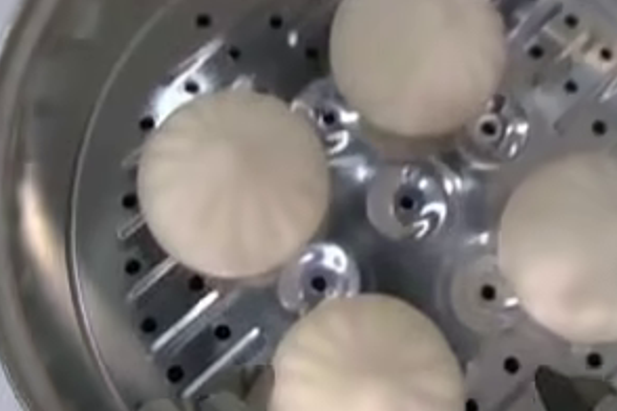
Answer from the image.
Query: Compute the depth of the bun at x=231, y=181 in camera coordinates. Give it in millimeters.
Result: 263
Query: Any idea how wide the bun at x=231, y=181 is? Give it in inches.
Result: 3.0
